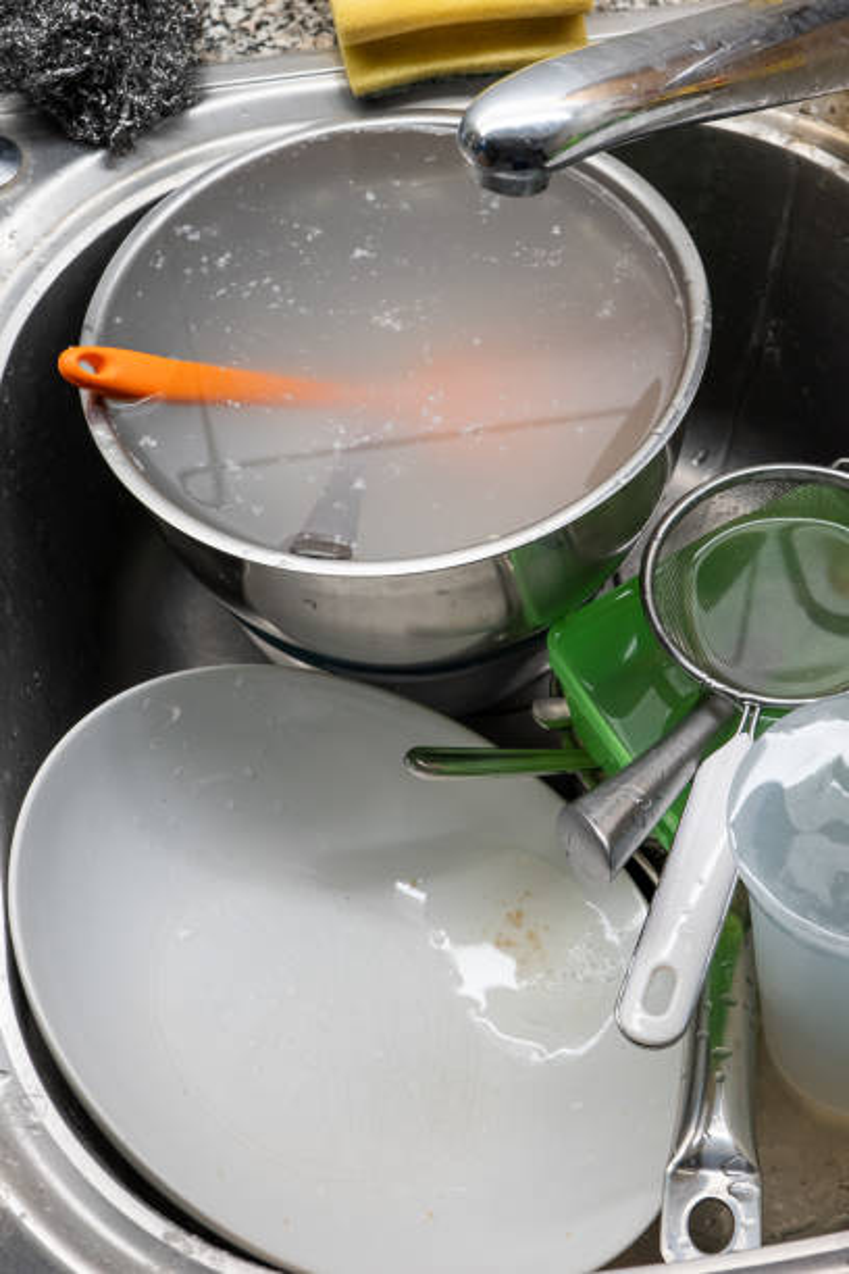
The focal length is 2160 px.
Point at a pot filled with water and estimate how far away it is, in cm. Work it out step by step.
Position in the image: (400, 388)
Endpoints: (88, 400), (700, 369)
Apparent size = sqrt((700 - 88)**2 + (400 - 369)**2) = 613 px
Actual size ~ 23.2 cm
Distance from the camera = focal length * actual size / apparent size = 2160 * 23.2 / 613 = 81.7 cm
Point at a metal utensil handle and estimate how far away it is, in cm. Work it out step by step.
Position in the image: (718, 1112)
Endpoints: (702, 1254), (735, 912)
Apparent size = sqrt((735 - 702)**2 + (1254 - 912)**2) = 344 px
Actual size ~ 10.9 cm
Distance from the camera = focal length * actual size / apparent size = 2160 * 10.9 / 344 = 68.4 cm
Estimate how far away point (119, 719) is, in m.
0.788
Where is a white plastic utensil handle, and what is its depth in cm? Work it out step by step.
Position in the image: (683, 912)
Endpoints: (646, 1041), (737, 737)
Apparent size = sqrt((737 - 646)**2 + (1041 - 737)**2) = 317 px
Actual size ~ 9.5 cm
Distance from the camera = focal length * actual size / apparent size = 2160 * 9.5 / 317 = 64.7 cm
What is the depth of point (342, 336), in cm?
83.8
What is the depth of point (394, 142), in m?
0.857
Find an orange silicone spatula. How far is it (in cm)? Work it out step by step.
Position in the image: (190, 379)
Endpoints: (59, 365), (361, 394)
Apparent size = sqrt((361 - 59)**2 + (394 - 365)**2) = 303 px
Actual size ~ 11.2 cm
Distance from the camera = focal length * actual size / apparent size = 2160 * 11.2 / 303 = 79.8 cm
